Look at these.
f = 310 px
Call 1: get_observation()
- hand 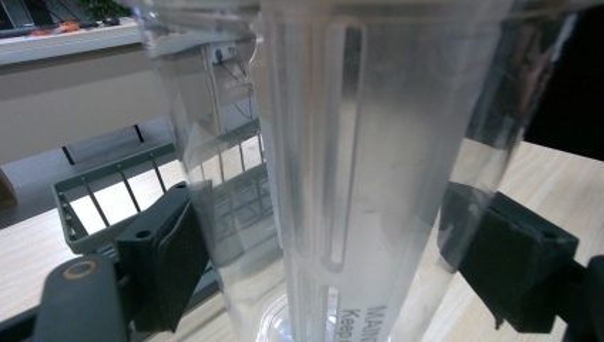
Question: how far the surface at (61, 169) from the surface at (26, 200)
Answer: Roughly 0.31 meters.

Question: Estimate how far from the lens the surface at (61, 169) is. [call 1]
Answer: 1.84 meters, roughly.

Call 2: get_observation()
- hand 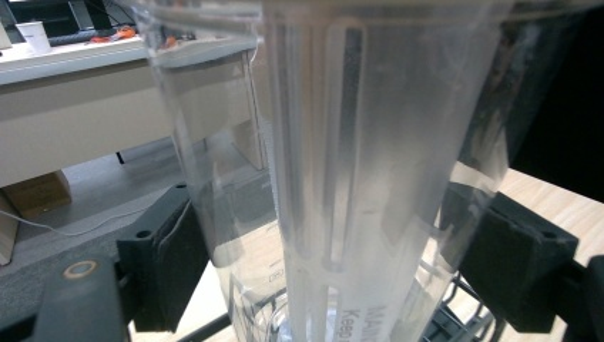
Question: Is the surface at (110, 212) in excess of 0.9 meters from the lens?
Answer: Yes

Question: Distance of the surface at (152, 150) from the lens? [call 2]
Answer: 2.05 meters, roughly.

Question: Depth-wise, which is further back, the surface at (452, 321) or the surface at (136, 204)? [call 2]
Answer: The surface at (136, 204) is the more distant one.

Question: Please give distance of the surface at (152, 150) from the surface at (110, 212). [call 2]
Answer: Straight line: 0.63 meters.

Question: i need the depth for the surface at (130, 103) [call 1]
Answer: About 1.44 meters.

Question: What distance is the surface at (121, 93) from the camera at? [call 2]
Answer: Maybe 1.26 meters.

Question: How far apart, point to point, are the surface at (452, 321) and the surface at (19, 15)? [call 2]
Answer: They're about 2.42 meters apart.

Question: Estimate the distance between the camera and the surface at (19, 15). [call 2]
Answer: The depth is 1.69 meters.

